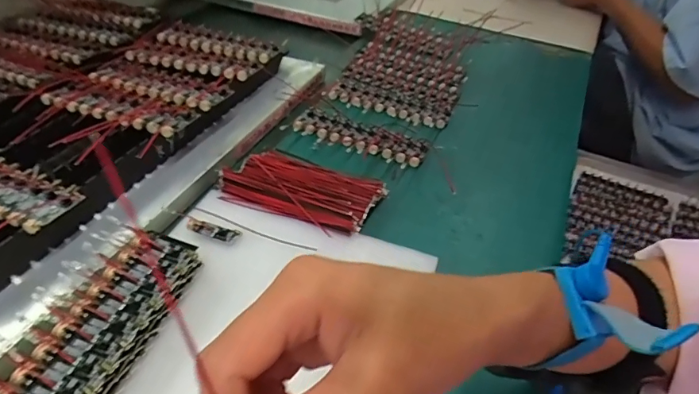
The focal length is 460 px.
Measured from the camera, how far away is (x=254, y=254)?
380mm

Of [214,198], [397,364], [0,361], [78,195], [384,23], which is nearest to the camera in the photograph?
[397,364]

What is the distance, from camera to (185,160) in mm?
476

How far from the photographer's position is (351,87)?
62.4 centimetres

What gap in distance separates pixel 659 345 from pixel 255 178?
0.35 m

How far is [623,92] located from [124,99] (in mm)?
1015

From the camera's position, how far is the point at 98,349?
283 millimetres

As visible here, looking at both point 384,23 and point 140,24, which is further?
point 384,23

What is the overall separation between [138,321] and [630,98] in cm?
109.4

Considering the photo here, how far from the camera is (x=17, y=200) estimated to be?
1.145 feet

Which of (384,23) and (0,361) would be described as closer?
(0,361)

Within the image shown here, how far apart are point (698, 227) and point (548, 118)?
15.51 inches

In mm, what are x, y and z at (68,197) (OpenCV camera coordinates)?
(-214, 0, 354)

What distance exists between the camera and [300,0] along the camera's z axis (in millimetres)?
830

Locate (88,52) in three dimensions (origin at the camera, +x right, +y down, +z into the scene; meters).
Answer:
(-0.311, -0.173, 0.552)

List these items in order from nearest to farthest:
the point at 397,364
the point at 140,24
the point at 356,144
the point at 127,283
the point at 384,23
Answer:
the point at 397,364, the point at 127,283, the point at 356,144, the point at 140,24, the point at 384,23

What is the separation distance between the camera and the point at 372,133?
0.53 metres

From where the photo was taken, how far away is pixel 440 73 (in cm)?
67.6

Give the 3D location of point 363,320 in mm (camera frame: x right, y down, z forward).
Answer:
(4, 37, 141)

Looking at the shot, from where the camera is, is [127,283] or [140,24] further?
[140,24]

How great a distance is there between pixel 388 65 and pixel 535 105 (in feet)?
0.75

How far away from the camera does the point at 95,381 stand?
10.61 inches

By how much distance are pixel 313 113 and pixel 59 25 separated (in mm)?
364
